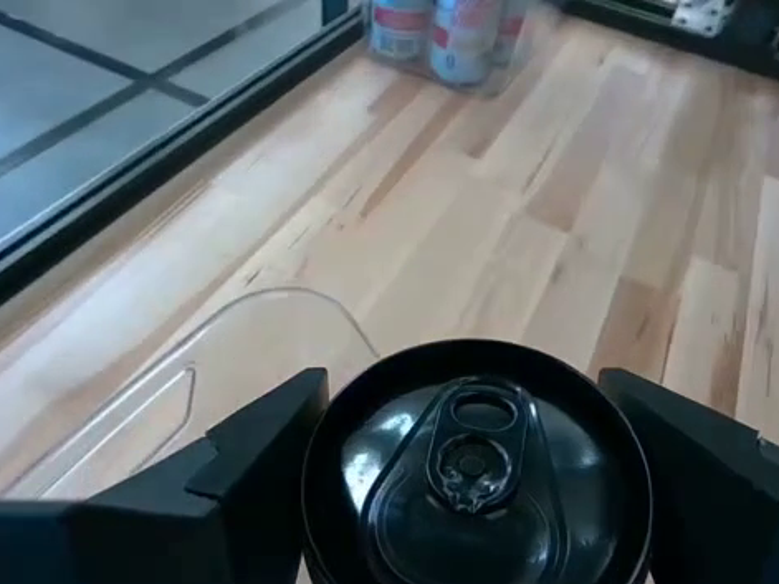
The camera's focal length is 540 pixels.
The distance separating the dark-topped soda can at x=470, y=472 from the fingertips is 0.027 m.
